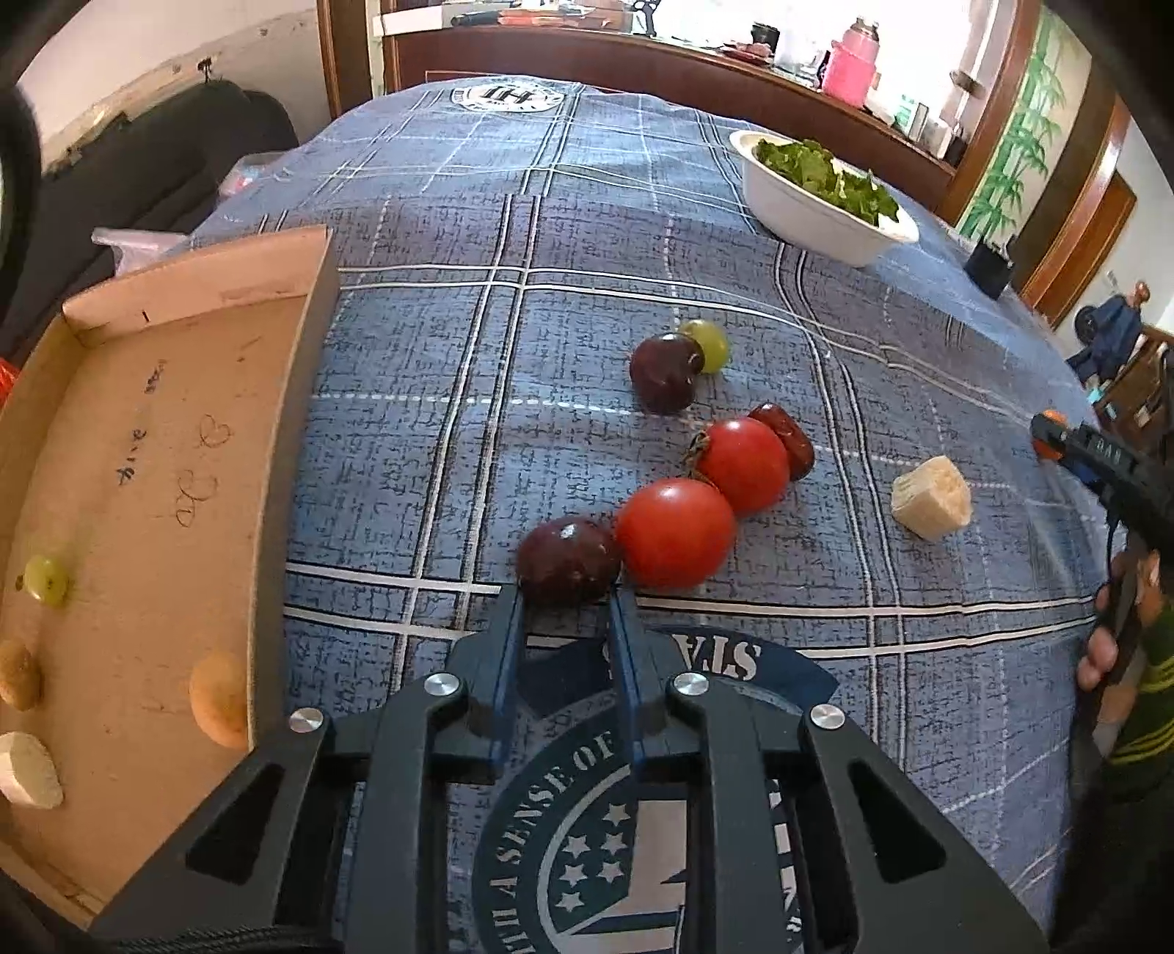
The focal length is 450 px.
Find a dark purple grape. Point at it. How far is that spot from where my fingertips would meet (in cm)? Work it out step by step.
Where the fingertips would meet: at (564, 599), depth ≈ 13.1 cm
Dark purple grape: at (569, 561), depth ≈ 11.8 cm
Forward = object depth − fingertip depth = 11.8 − 13.1 = -1.3 cm
Right of the fingertips ≈ 0.1 cm
Down from the fingertips ≈ -1.4 cm
Distance = √(forward² + right² + down²) = √((-1.3)² + 0.1² + (-1.4)²) = 1.9 cm
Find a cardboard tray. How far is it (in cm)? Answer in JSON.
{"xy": [189, 468], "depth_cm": 13.1}
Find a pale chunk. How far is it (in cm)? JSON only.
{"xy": [931, 498], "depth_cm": 13.5}
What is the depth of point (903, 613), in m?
0.134
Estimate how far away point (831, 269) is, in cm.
22.8
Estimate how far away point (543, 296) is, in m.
0.196
